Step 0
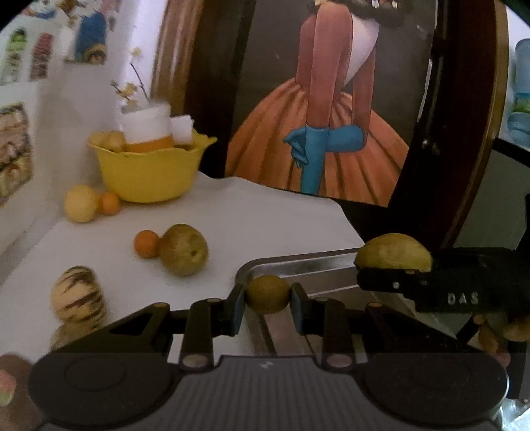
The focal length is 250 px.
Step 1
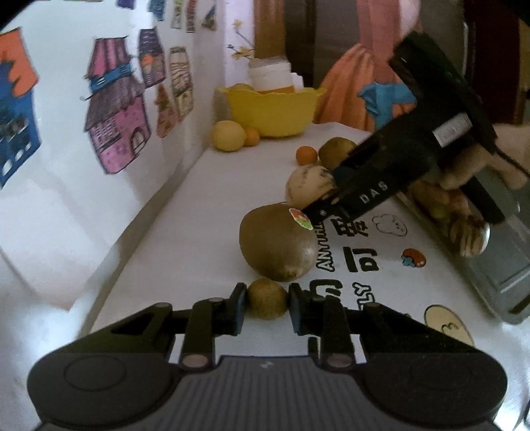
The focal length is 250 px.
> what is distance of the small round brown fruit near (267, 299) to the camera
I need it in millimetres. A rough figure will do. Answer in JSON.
{"value_mm": 136}
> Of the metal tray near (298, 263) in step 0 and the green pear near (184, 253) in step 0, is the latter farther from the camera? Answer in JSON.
{"value": false}
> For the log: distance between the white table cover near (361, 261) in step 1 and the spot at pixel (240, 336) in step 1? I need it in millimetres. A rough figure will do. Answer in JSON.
{"value_mm": 121}
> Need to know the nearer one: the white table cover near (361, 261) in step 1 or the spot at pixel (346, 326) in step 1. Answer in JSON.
{"value": "spot at pixel (346, 326) in step 1"}
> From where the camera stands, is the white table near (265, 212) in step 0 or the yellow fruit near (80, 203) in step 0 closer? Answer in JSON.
{"value": "yellow fruit"}
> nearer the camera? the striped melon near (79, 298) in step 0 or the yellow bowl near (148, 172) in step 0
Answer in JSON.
{"value": "striped melon"}
